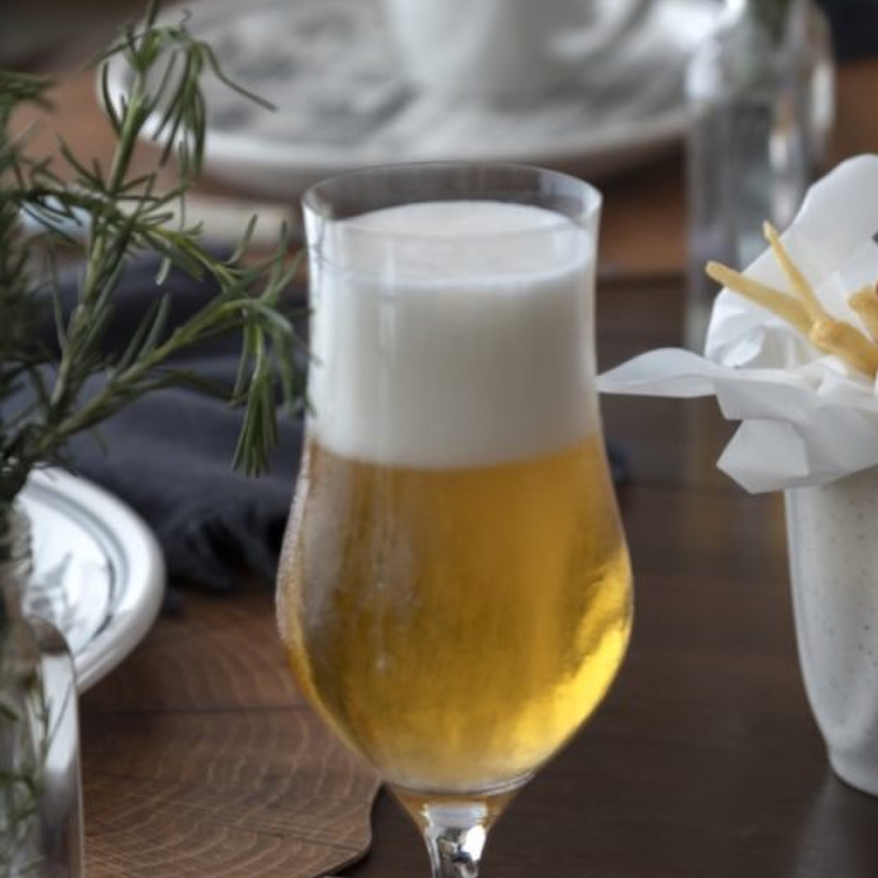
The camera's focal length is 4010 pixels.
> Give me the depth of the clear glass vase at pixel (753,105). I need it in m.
Approximately 1.368 m.
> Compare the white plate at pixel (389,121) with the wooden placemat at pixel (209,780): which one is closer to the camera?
the wooden placemat
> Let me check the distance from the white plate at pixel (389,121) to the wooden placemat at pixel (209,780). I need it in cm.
Just about 59.8 cm.
